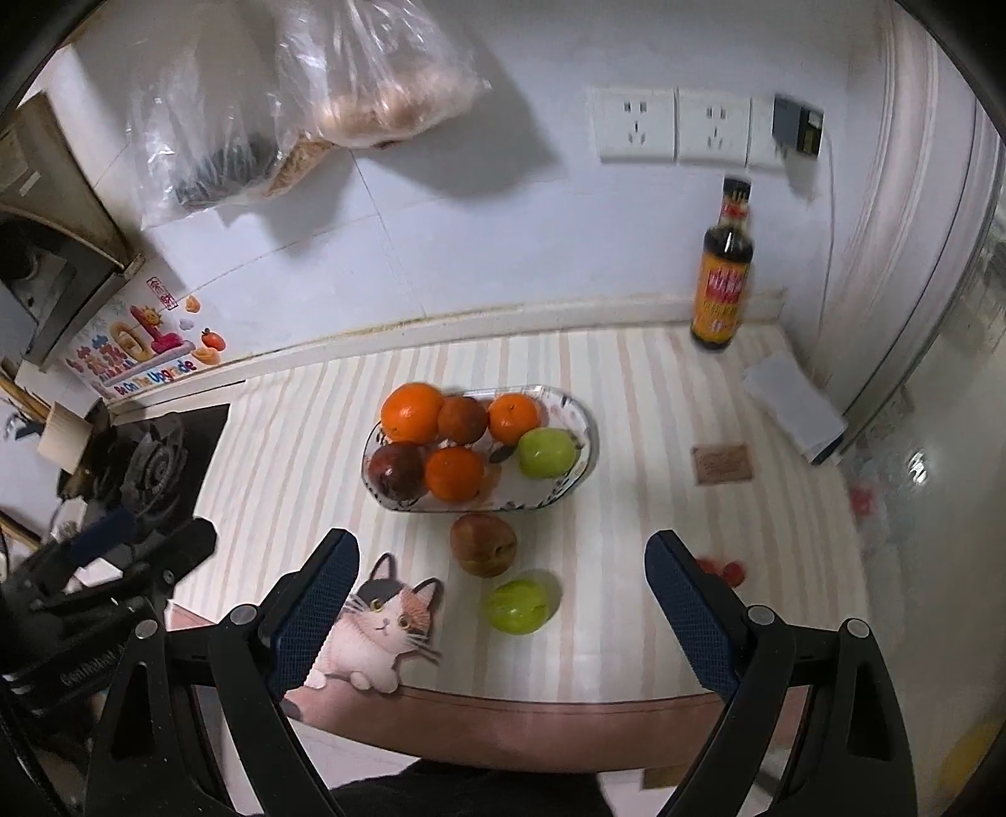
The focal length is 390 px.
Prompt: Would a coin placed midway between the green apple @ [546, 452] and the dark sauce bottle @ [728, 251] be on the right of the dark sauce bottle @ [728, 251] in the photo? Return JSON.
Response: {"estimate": "no"}

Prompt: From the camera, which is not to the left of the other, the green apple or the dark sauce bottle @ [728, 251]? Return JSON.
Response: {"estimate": "the dark sauce bottle"}

